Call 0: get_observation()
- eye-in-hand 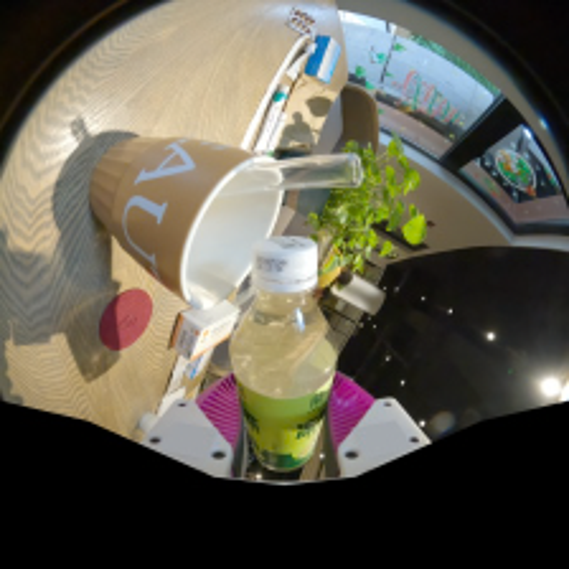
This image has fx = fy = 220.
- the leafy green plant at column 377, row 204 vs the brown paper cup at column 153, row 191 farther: the leafy green plant
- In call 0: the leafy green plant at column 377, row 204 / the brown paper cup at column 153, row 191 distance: 39 cm
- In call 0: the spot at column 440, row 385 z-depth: 193 cm
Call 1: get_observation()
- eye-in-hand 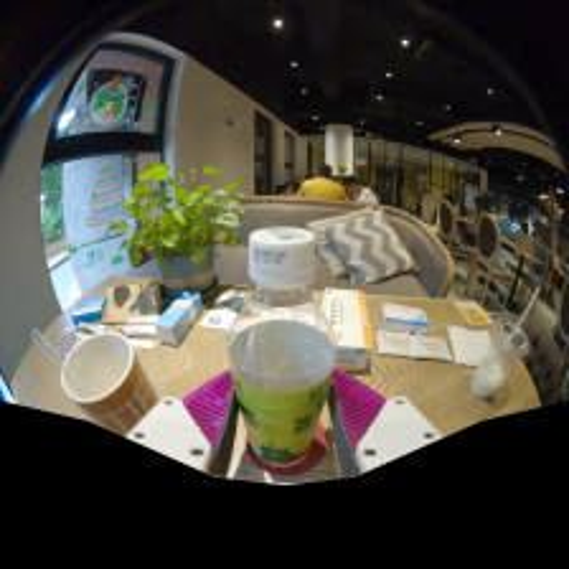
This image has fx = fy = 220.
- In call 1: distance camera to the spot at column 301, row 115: 394 cm
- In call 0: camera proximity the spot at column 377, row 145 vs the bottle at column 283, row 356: the bottle at column 283, row 356
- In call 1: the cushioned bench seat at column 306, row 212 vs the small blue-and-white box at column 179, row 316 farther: the cushioned bench seat
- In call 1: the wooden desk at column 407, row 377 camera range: 27 cm
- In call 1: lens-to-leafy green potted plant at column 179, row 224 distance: 36 cm
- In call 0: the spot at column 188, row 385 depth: 54 cm
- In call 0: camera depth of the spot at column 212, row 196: 7 cm
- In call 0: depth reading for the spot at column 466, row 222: 162 cm
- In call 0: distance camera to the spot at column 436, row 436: 152 cm
